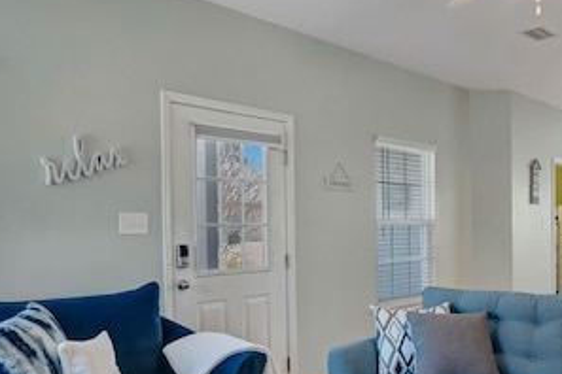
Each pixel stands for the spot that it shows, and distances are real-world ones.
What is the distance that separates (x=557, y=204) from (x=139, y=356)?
5.93 metres

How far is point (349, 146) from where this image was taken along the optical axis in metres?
4.46

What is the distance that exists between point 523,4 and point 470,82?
1856mm

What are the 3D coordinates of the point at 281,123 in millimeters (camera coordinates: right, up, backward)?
(22, 432, -4047)

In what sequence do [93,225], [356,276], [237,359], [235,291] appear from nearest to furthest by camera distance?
[237,359]
[93,225]
[235,291]
[356,276]

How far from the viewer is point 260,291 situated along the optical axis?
3858mm

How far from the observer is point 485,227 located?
17.8 feet

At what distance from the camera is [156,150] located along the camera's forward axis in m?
3.44

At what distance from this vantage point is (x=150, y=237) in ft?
11.1

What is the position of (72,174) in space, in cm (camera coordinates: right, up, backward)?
(-103, 5, -311)

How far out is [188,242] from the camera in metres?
3.53

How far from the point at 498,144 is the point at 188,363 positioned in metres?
4.02

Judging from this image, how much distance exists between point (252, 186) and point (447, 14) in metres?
1.71

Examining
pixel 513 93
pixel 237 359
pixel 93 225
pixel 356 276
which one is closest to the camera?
pixel 237 359

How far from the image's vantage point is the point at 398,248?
4882mm

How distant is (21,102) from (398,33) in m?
2.44

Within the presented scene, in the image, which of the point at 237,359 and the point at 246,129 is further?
the point at 246,129

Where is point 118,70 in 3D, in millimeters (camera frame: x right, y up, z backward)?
(-861, 624, -3335)

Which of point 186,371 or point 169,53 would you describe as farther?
point 169,53

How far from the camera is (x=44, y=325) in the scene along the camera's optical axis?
251 cm

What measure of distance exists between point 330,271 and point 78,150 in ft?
6.49

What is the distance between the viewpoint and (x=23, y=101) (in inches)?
118
